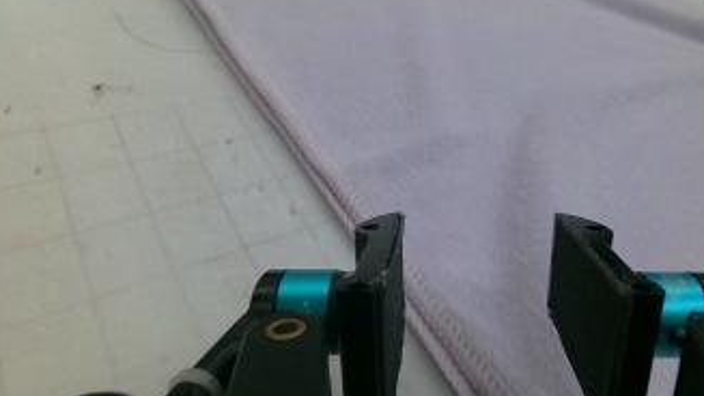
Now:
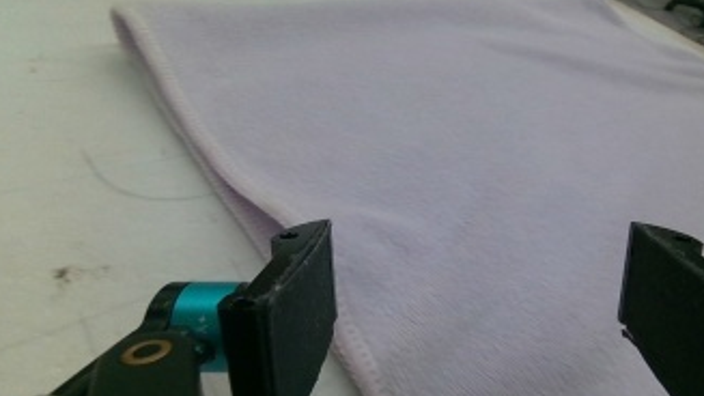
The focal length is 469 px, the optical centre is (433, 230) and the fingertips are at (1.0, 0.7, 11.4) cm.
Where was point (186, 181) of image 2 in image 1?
[194, 40]
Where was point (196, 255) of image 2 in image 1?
[199, 87]
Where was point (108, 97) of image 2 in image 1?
out of view
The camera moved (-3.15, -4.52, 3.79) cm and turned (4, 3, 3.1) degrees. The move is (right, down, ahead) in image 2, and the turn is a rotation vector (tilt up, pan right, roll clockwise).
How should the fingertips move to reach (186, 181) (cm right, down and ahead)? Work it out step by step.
In image 1: (194, 40)
Lens distortion: small
Corrected for the turn = (194, 40) rotated by (-4, -3, -3.1) degrees = (159, 86)
Parallax in y = 86 - 181 = -95 px
Pixels from centre = 86 - 230 = -144 px
Depth = (focal length * move down - pixels from centre * move ahead) / parallax = (469 * (-4.52) - (-144) * 3.79) / (-95) = (-2119.88 - (-545.76)) / (-95) = -1574.12 / (-95) = 16.6 cm
Right of the camera = (x - centre x) * depth / focal length = (186 - 433) * 16.6 / 469 = -8.7 cm
Down from the camera = (y - centre y) * depth / focal length = (181 - 230) * 16.6 / 469 = -1.7 cm
From the fingertips = (right, down, depth) - fingertips = (-8.7, -1.7, 16.6) - (1.0, 0.7, 11.4) = (-9.7, -2.4, 5.2) cm
Is that point where the fingertips would close? no
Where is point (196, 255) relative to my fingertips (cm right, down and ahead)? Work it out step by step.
In image 1: (199, 87)
Lens distortion: small
Corrected for the turn = (199, 87) rotated by (-4, -3, -3.1) degrees = (165, 132)
Parallax in y = 132 - 255 = -123 px
Pixels from centre = 132 - 230 = -98 px
Depth = (focal length * move down - pixels from centre * move ahead) / parallax = (469 * (-4.52) - (-98) * 3.79) / (-123) = (-2119.88 - (-371.42)) / (-123) = -1748.46 / (-123) = 14.2 cm
Right of the camera = (x - centre x) * depth / focal length = (196 - 433) * 14.2 / 469 = -7.2 cm
Down from the camera = (y - centre y) * depth / focal length = (255 - 230) * 14.2 / 469 = 0.8 cm
From the fingertips = (right, down, depth) - fingertips = (-7.2, 0.8, 14.2) - (1.0, 0.7, 11.4) = (-8.2, 0.1, 2.8) cm
Is that point where the fingertips would close? no
